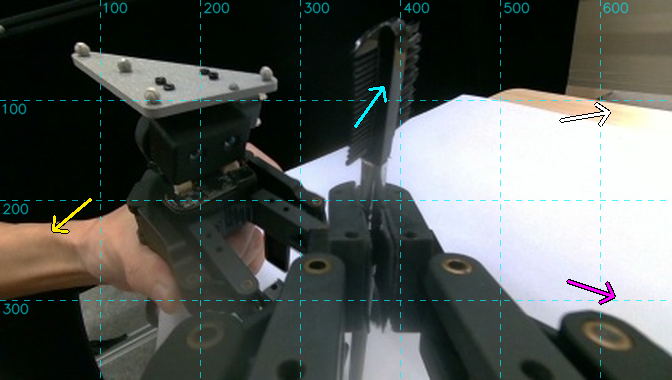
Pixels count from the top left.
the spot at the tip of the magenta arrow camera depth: 211 millimetres
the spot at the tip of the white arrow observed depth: 436 millimetres
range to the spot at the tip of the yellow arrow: 249 millimetres
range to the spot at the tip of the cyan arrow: 79 millimetres
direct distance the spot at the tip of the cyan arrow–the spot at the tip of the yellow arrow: 281 millimetres
